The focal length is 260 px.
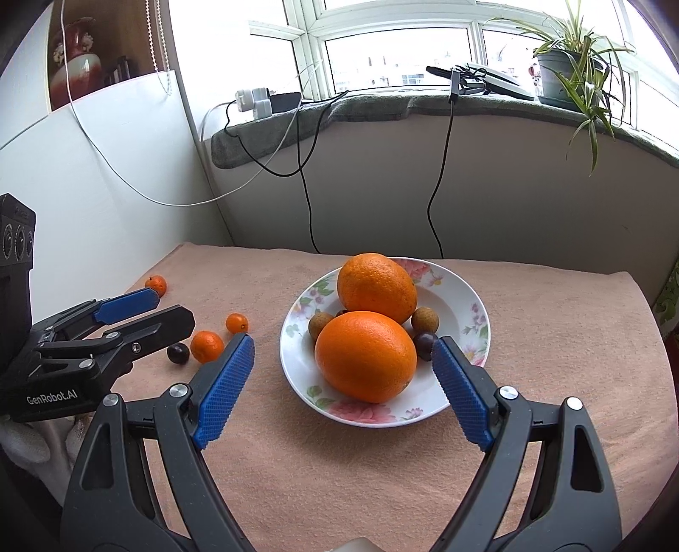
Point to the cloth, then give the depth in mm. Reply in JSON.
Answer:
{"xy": [529, 339], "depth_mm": 193}

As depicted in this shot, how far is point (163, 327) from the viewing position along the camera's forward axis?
109 mm

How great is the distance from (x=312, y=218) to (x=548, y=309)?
0.426 metres

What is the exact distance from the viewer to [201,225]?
54.7 centimetres

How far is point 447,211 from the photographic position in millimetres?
404

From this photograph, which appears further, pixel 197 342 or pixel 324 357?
pixel 197 342

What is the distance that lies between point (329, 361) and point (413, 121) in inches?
13.68

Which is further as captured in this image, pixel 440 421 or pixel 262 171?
pixel 262 171

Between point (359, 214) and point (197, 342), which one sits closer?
point (197, 342)

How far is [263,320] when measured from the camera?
0.282 metres

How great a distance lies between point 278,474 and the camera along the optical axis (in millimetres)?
145

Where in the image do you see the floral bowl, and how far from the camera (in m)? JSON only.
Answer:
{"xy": [466, 305], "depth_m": 0.215}

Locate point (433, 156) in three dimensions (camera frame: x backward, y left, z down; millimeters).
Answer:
(-359, -141, -171)

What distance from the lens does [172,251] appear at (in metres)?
0.471

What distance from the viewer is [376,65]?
894 mm

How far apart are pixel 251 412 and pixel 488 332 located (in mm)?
211

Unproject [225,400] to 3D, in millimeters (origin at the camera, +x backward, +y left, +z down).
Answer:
(-79, 42, 48)

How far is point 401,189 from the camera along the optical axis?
40.8 centimetres

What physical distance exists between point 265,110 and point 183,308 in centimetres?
45.8
